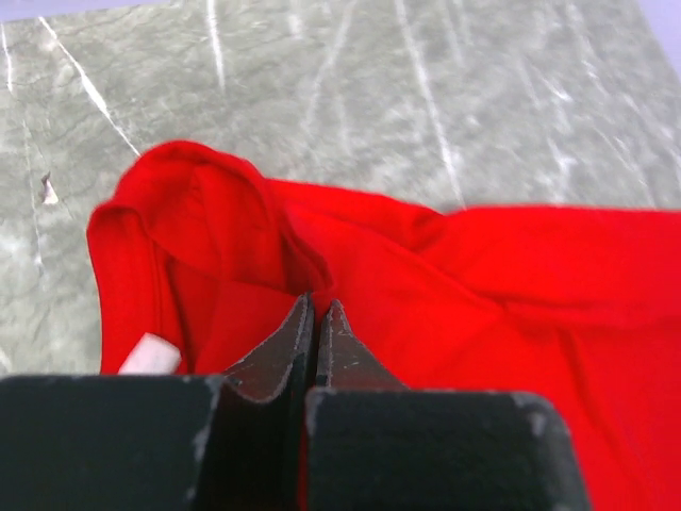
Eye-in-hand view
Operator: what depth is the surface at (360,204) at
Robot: Depth: 24.8 cm.
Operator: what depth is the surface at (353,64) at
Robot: Depth: 28.6 cm.
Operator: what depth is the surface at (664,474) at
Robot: Depth: 30.5 cm.
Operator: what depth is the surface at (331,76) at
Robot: Depth: 27.5 cm.
